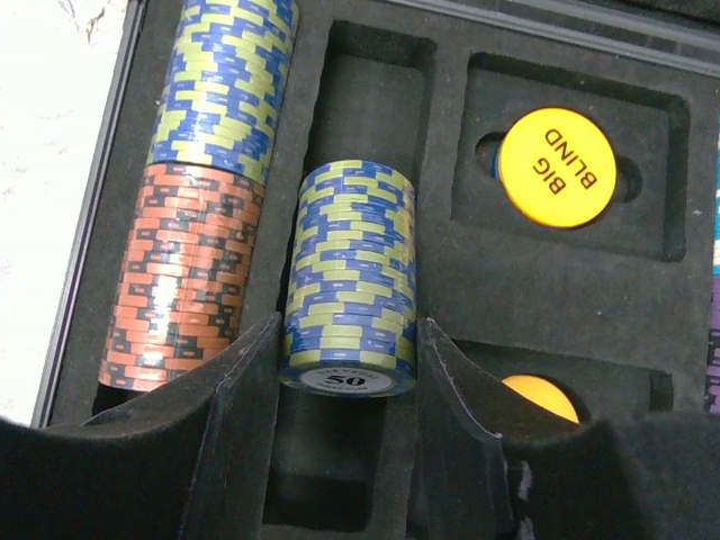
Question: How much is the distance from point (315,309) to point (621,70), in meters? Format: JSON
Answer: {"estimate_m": 0.155}

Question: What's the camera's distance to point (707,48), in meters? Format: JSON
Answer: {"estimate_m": 0.193}

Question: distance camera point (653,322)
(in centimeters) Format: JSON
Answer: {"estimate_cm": 17.5}

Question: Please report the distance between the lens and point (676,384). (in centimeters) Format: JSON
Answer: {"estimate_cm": 17.3}

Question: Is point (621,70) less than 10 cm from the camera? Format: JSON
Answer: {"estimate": false}

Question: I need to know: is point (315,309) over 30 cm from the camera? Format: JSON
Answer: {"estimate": false}

